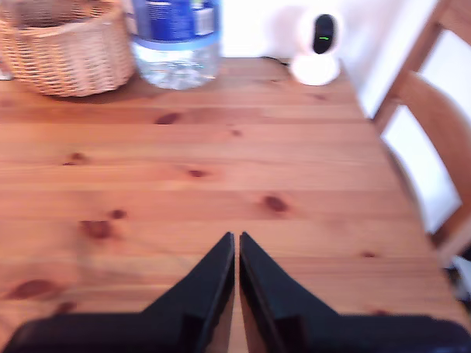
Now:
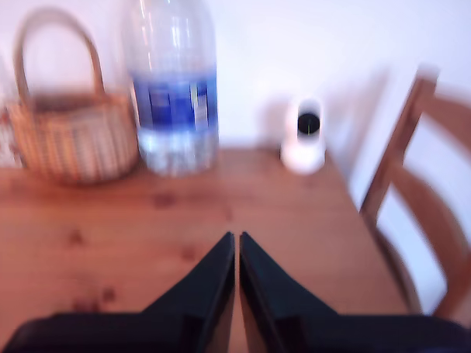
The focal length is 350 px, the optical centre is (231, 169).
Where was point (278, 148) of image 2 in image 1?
[288, 60]
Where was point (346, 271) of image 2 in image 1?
[360, 189]
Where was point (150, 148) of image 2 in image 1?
[148, 60]
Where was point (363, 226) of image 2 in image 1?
[378, 142]
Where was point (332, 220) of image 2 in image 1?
[345, 137]
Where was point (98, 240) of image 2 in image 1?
[101, 158]
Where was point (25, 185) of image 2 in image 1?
[15, 100]
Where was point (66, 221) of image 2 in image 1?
[64, 138]
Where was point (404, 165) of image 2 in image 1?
[424, 77]
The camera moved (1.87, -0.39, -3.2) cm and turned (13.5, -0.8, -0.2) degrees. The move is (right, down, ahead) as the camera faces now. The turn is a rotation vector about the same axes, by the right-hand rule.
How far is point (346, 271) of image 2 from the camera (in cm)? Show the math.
In image 1: (360, 189)
Lens distortion: small
With the camera's turn undone = (360, 189) rotated by (-13.5, 0.8, 0.2) degrees = (371, 275)
Shift in x = 371 - 346 = 25 px
Pixels from centre = 371 - 231 = 140 px
Depth = (focal length · move right - pixels from centre · move ahead) / shift = (350 · 1.87 - 140 · (-3.2)) / 25 = (654.5 - (-448)) / 25 = 1102.5 / 25 = 44.1 cm
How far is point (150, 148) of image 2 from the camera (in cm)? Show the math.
In image 1: (148, 60)
Lens distortion: small
With the camera's turn undone = (148, 60) rotated by (-13.5, 0.8, 0.2) degrees = (157, 146)
Shift in x = 157 - 150 = 7 px, too small to triangulate
Depth ≈ 64.4 cm
